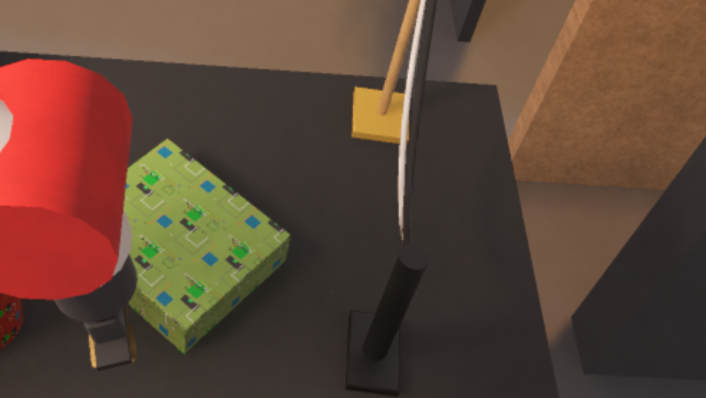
Operator: Say whether the box near (194, 244) is located less than 52cm from the camera that shot this.
Robot: No
Operator: Could you tell me how far apart the box near (194, 244) and point (200, 306) really are?
Robot: 8.0cm
Operator: Find the depth of point (477, 101).
Robot: 132.7cm
Operator: Find the depth of point (174, 194).
Robot: 107.3cm
Operator: Say the depth of point (55, 140).
Robot: 48.9cm
Operator: Tell me the distance from the camera to point (200, 306).
Robot: 99.2cm
Operator: Quick check: how far is point (477, 101) from point (55, 140)?
Robot: 90.7cm
Operator: Tell me the distance from the viewpoint to point (228, 201).
Robot: 108.1cm
